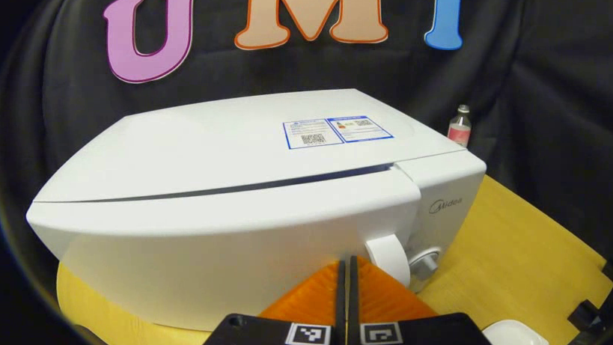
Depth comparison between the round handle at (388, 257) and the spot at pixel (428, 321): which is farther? round handle at (388, 257)
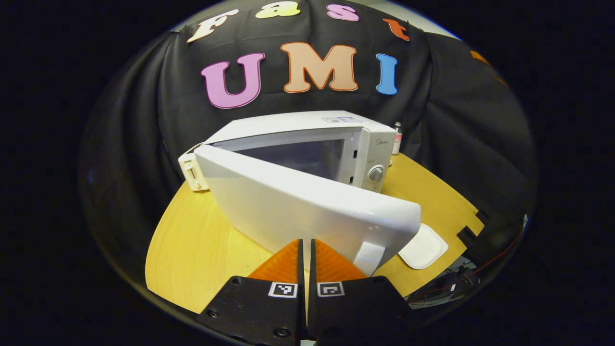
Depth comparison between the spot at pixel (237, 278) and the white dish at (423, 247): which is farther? white dish at (423, 247)
